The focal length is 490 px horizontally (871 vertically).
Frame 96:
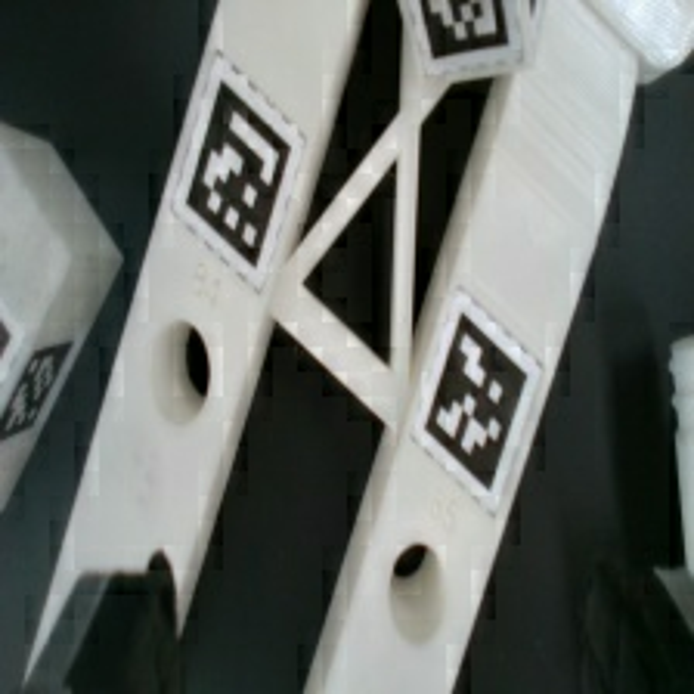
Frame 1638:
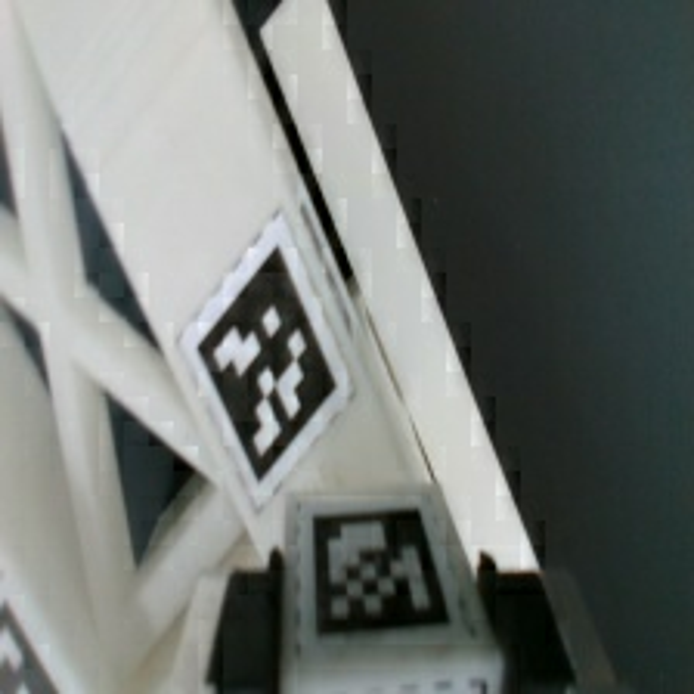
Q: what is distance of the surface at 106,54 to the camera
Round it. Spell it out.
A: Nine centimetres.
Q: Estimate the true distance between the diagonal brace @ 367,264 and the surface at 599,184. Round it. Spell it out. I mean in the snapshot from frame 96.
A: Seven centimetres.
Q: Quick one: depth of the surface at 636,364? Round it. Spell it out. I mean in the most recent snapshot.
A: Twenty-one centimetres.
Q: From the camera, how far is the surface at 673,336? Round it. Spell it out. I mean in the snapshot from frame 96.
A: Sixteen centimetres.
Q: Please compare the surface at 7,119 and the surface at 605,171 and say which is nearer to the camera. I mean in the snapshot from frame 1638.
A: The surface at 7,119.
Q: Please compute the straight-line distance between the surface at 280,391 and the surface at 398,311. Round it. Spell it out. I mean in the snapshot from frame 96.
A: Four centimetres.
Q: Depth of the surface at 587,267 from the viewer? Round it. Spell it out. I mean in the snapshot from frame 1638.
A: Twenty centimetres.
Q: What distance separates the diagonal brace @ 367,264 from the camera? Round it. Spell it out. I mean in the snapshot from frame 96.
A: Fifteen centimetres.
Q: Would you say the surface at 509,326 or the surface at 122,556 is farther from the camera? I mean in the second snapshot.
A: The surface at 509,326.
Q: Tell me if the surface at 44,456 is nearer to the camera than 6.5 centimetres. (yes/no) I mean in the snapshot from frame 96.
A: No.
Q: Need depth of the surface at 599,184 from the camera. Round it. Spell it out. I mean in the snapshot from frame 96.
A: Thirteen centimetres.
